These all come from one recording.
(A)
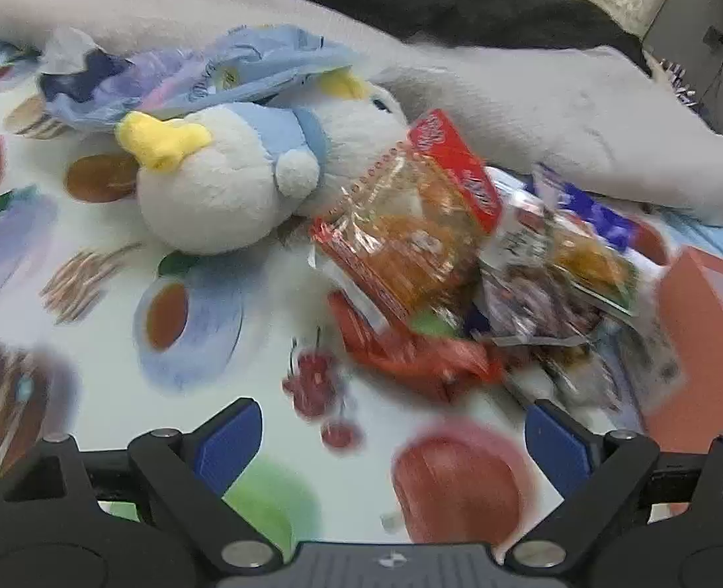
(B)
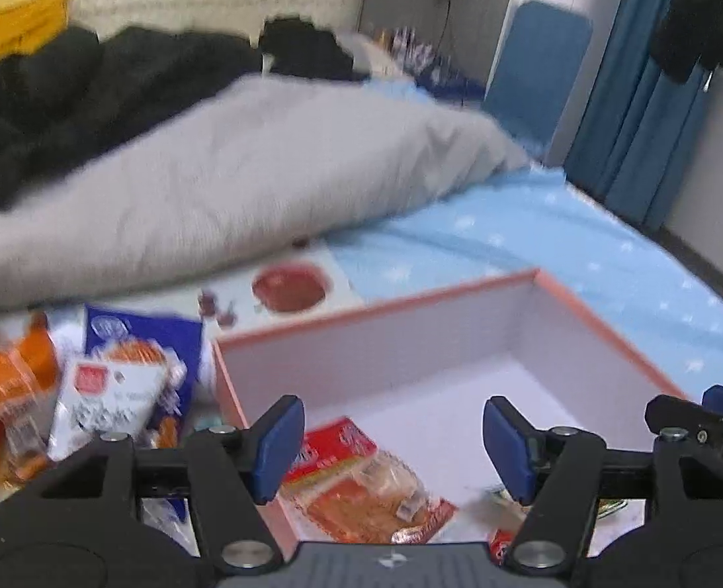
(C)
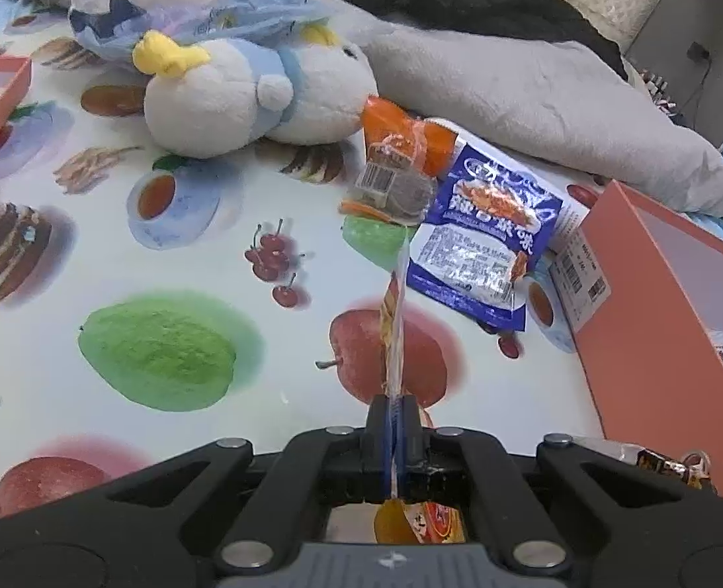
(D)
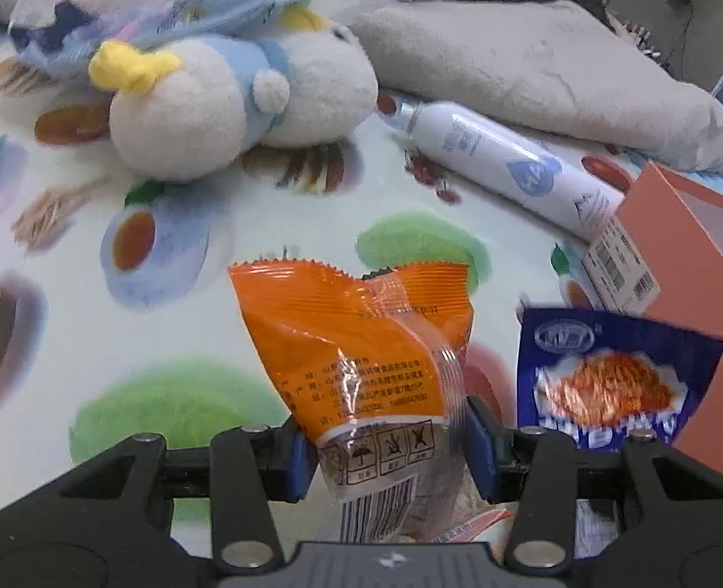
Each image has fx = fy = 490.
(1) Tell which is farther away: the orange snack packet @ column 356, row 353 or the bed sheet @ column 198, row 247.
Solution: The bed sheet
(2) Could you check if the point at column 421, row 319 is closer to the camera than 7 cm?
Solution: No
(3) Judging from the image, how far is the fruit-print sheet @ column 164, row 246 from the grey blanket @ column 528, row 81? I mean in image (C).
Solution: 58.4 cm
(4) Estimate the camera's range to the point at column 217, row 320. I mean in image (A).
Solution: 30.7 cm
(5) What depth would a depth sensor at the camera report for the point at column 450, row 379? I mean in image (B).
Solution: 51.1 cm
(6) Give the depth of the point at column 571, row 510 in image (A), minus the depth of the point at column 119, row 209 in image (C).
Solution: -25.6 cm
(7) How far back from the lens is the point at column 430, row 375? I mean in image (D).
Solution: 12.7 cm
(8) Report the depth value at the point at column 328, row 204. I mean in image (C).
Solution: 41.7 cm
